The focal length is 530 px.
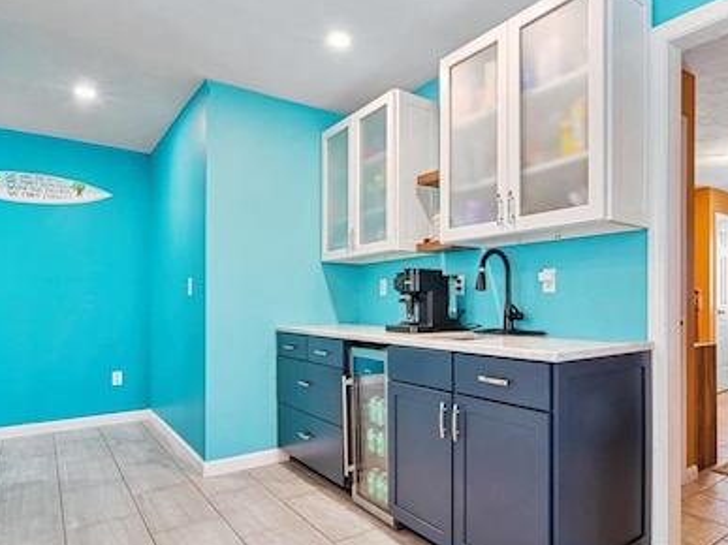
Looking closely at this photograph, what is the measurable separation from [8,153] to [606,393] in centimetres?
495

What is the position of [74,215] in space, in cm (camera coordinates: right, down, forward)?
(-243, -47, 500)

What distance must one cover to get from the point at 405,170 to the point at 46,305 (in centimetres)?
348

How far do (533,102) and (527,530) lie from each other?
1.66 m

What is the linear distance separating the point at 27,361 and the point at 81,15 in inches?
120

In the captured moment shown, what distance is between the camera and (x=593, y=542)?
1708 mm

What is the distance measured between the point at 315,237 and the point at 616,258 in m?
2.27

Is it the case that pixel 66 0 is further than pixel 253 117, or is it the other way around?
pixel 253 117

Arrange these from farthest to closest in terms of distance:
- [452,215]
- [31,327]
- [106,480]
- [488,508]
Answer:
1. [31,327]
2. [106,480]
3. [452,215]
4. [488,508]

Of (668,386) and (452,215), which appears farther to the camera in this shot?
(452,215)

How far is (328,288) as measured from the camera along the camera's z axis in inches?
155

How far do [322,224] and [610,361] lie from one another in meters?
2.50

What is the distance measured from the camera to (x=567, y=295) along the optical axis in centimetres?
232

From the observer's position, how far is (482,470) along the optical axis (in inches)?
74.5

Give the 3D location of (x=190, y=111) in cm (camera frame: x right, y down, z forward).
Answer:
(-116, -110, 395)

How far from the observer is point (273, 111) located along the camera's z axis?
3.79 meters

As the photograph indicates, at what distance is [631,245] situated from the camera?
2.04 m

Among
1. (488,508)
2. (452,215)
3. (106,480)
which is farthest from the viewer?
(106,480)

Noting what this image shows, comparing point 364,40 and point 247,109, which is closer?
point 364,40

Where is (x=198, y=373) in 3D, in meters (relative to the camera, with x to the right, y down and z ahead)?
(-1.04, 0.66, 3.58)

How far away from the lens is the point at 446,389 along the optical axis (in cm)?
208

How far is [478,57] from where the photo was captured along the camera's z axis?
2419 millimetres

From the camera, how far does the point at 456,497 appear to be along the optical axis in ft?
6.58
